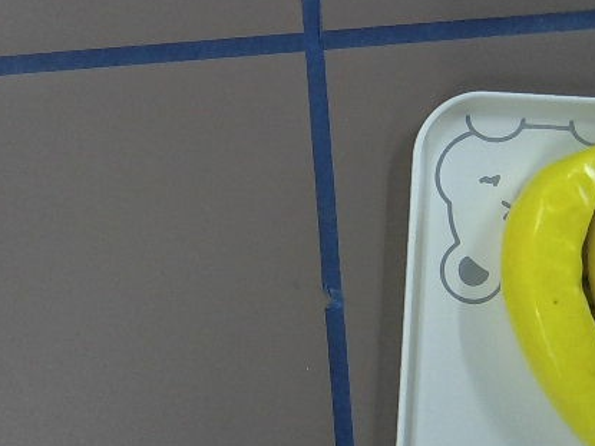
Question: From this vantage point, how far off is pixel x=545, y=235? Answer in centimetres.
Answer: 33.4 centimetres.

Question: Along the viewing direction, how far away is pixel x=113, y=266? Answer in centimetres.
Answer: 35.3 centimetres.

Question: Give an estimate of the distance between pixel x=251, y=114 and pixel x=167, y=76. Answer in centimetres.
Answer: 4.9 centimetres.

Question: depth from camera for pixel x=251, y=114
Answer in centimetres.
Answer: 35.1 centimetres.

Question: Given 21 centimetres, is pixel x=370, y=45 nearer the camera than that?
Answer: No.

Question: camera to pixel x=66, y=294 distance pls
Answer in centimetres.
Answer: 35.3 centimetres.

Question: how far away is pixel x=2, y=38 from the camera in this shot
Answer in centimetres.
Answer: 33.8 centimetres.

